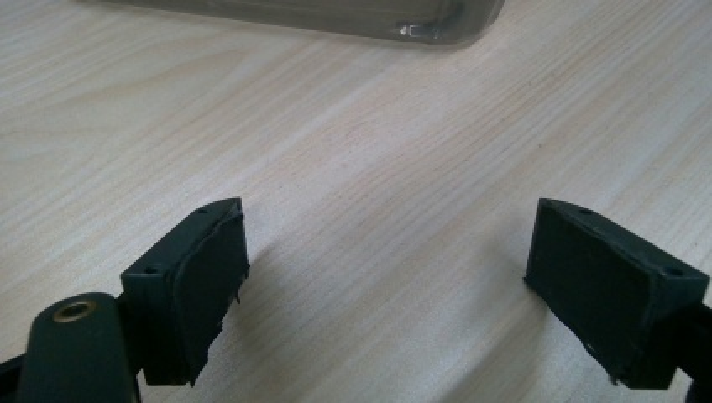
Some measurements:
Question: depth from camera for the spot at pixel column 605, row 165
Answer: The depth is 12.2 cm.

Question: depth from camera for the spot at pixel column 502, row 126
Answer: The depth is 12.9 cm.

Question: depth from camera for the spot at pixel column 239, row 36
Answer: The depth is 15.2 cm.

